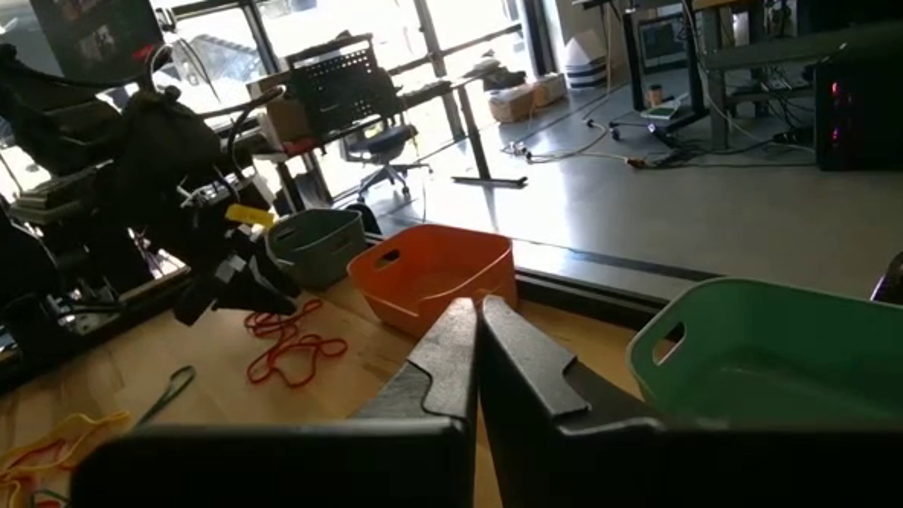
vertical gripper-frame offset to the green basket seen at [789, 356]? down: 0.104 meters
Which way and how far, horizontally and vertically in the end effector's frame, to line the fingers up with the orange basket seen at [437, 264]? left: 0.010 meters, down: 0.155 meters
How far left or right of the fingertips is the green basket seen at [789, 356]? right: 0.187 meters
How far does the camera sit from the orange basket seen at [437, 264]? 0.516 meters
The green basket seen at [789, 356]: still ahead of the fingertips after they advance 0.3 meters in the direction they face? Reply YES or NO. NO
